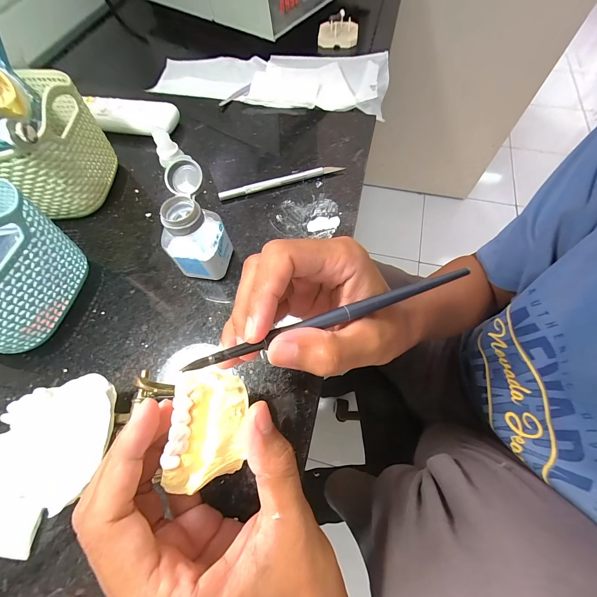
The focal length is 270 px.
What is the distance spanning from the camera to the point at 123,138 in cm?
34.2

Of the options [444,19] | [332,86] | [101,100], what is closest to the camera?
[101,100]

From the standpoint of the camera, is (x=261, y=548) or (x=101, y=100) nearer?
(x=261, y=548)

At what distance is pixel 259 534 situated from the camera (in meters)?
0.12

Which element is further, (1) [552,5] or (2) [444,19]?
(1) [552,5]

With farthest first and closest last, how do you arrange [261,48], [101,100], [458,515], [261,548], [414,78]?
[414,78] > [261,48] > [101,100] > [458,515] > [261,548]

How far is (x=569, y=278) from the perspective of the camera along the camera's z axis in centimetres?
20.8

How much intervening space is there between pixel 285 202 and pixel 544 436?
1.034 ft

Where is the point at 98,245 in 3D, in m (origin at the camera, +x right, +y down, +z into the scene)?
(-0.200, -0.053, 0.272)

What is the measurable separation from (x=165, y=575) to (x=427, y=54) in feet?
3.64

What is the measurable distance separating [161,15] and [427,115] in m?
0.84

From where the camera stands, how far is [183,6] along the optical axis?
1.514 ft

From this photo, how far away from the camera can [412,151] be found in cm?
107.5

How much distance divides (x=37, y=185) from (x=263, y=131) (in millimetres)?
238

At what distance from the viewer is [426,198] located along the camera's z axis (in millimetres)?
1298

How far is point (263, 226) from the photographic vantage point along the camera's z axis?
27.5cm

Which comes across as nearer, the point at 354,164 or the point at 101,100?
the point at 354,164

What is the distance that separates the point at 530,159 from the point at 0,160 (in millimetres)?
2012

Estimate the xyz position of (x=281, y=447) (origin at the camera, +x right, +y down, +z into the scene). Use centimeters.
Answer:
(-0.8, 6.7, 12.2)

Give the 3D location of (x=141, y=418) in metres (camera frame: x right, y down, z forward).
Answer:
(-0.068, 0.052, 0.118)

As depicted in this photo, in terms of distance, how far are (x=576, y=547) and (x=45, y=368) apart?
347 mm

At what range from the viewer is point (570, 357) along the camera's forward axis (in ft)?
0.68

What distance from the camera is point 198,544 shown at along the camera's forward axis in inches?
5.33
